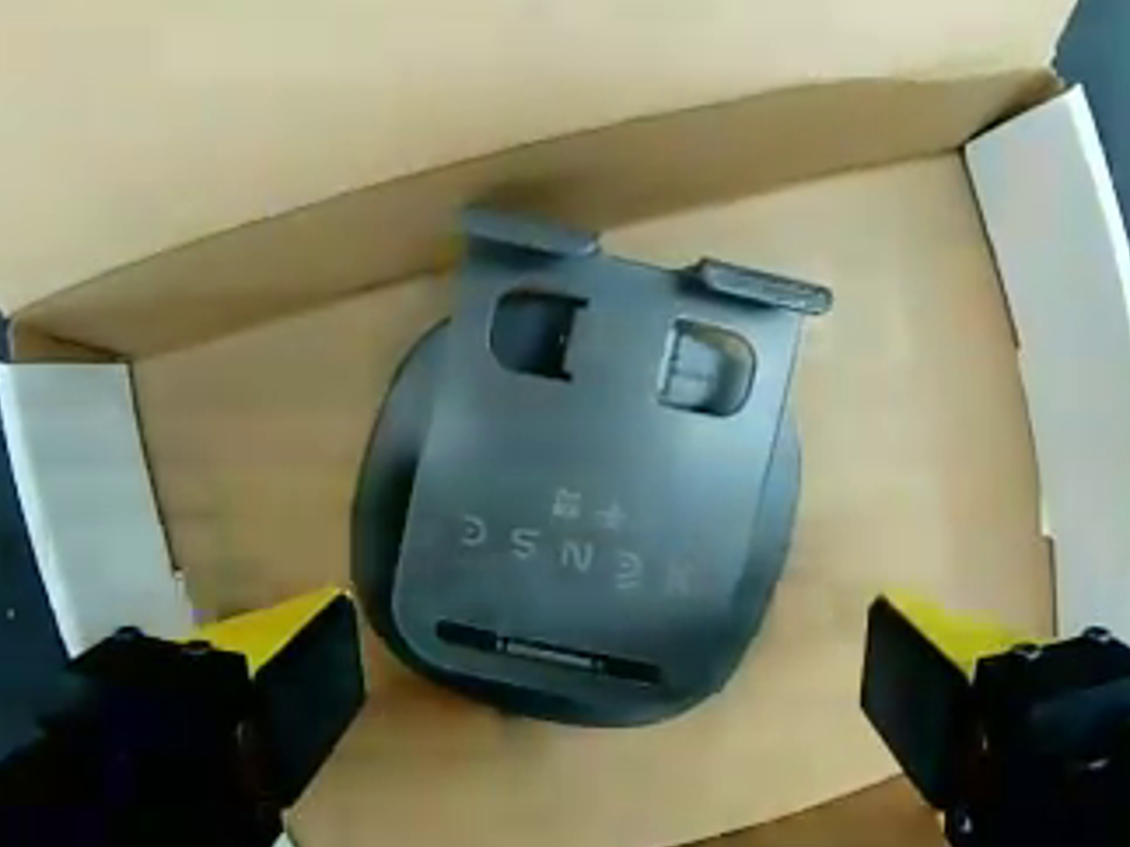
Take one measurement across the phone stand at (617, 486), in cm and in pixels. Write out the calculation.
Real span ~ 7.9 cm
Endpoints: (376, 433), (793, 526)
Span in pixels = sqrt((793 - 376)**2 + (526 - 433)**2) = 427 px
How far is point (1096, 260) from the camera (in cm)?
10.8
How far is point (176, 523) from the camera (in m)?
0.13
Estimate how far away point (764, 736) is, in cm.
13.7
